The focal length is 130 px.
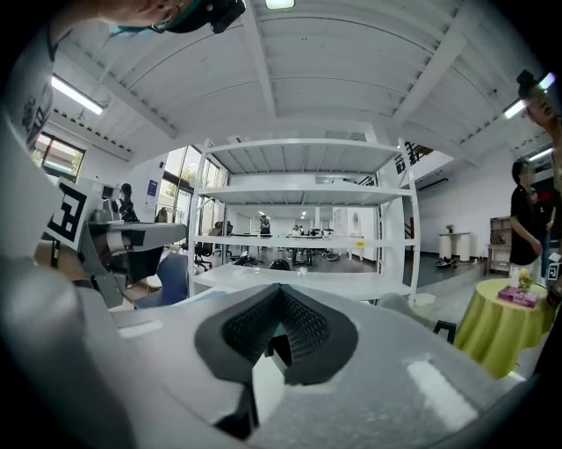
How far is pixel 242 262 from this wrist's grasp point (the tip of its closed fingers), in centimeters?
175.5

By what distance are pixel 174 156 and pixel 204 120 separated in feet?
11.688

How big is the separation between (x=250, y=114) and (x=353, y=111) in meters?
1.505

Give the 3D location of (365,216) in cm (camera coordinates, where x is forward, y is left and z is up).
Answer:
(336.3, -236.4, 12.4)

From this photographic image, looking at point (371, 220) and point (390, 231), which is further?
point (371, 220)

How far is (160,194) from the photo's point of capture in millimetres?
3509

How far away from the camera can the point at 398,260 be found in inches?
46.44

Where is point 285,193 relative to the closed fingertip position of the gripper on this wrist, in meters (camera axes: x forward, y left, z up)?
(1.043, -0.045, 0.293)

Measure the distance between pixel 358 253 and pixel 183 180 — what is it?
682.0cm

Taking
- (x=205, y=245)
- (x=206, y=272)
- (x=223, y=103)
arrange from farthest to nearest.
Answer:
(x=205, y=245)
(x=223, y=103)
(x=206, y=272)

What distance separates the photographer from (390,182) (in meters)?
1.299

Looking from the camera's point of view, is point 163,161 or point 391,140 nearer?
point 391,140

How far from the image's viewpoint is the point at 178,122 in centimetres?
158.6

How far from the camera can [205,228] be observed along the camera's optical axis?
20.034 feet

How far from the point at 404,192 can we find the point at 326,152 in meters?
0.777

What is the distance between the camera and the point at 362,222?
11.673 feet

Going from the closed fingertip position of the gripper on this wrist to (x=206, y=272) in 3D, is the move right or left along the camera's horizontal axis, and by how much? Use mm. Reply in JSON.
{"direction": "left", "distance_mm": 724}

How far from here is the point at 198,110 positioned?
143.5 cm

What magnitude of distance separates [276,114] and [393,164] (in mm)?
1685

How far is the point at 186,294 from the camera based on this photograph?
931 mm

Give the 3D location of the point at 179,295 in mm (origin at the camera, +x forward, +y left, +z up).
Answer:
(911, 901, -661)

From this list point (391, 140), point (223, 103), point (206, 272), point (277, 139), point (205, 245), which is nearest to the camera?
point (277, 139)

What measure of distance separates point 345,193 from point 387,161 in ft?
2.401

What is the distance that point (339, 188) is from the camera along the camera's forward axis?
0.925 m

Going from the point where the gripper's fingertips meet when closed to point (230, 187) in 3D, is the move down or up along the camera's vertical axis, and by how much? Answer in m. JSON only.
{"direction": "up", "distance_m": 0.322}

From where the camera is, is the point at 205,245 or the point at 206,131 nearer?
the point at 206,131

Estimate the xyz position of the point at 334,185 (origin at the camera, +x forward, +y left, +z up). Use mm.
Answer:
(932, -391, 262)
